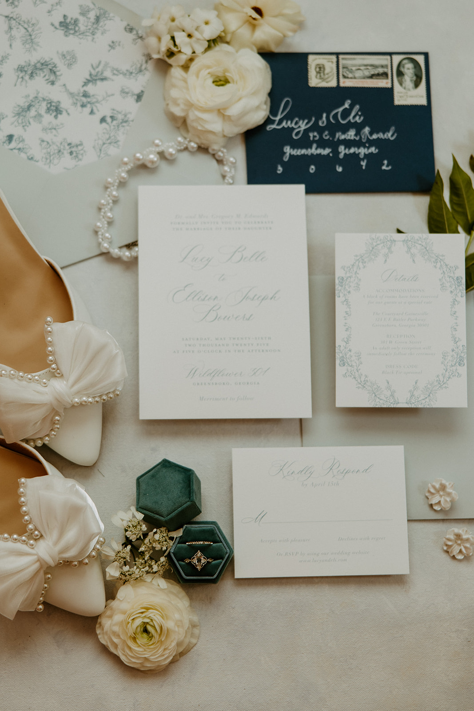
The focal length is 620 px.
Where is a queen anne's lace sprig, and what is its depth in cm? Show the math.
Location: (138, 549)
Endpoints: (125, 581), (142, 514)
Span in pixels = sqrt((142 - 125)^2 + (581 - 514)^2) = 69 px
Real span: about 4.8 cm
Depth = focal length * real span / span in pixels = 620 * 4.8 / 69 = 43.1 cm
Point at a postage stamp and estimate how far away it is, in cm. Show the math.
Location: (364, 70)
Endpoints: (339, 69), (391, 71)
Span in pixels = sqrt((391 - 339)^2 + (71 - 69)^2) = 52 px
Real span: about 4.1 cm
Depth = focal length * real span / span in pixels = 620 * 4.1 / 52 = 48.9 cm
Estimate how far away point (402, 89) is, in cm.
48.7
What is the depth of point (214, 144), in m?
0.47
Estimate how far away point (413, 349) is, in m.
0.46
